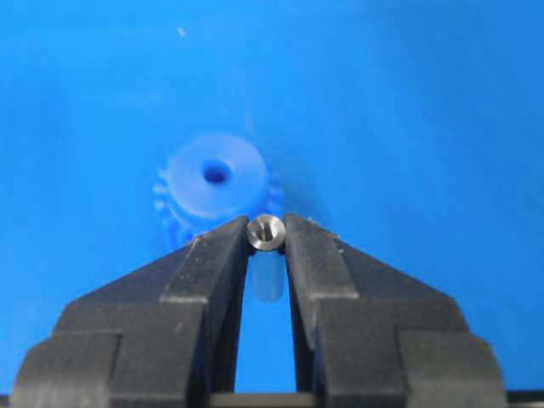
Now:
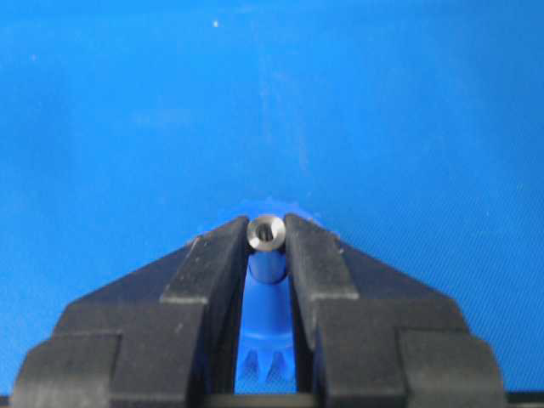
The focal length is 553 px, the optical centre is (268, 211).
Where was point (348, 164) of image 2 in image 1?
[282, 131]
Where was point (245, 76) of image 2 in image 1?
[205, 73]
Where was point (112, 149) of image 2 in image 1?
[105, 124]
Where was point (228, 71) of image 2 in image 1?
[192, 70]
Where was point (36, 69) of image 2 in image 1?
[47, 71]
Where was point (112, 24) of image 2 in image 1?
[105, 40]
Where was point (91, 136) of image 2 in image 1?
[89, 116]
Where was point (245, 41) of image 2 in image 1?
[205, 49]
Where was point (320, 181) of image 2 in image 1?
[261, 142]
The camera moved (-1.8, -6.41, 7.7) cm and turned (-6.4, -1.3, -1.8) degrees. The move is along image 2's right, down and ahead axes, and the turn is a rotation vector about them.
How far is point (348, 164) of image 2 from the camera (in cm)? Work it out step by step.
Same point in image 1: (282, 131)
Lens distortion: small
Corrected for the turn = (282, 131) rotated by (6.4, 1.3, 1.8) degrees = (299, 67)
Shift in y = 67 - 164 = -97 px
Pixels from centre = 67 - 211 = -144 px
Depth = (focal length * move down - pixels from centre * move ahead) / shift = (553 * (-6.41) - (-144) * 7.7) / (-97) = (-3544.73 - (-1108.8)) / (-97) = -2435.93 / (-97) = 25.1 cm
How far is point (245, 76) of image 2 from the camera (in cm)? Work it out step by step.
Same point in image 1: (205, 73)
Lens distortion: small
Corrected for the turn = (205, 73) rotated by (6.4, 1.3, 1.8) degrees = (221, 4)
Shift in y = 4 - 76 = -72 px
Pixels from centre = 4 - 211 = -207 px
Depth = (focal length * move down - pixels from centre * move ahead) / shift = (553 * (-6.41) - (-207) * 7.7) / (-72) = (-3544.73 - (-1593.9)) / (-72) = -1950.83 / (-72) = 27.1 cm
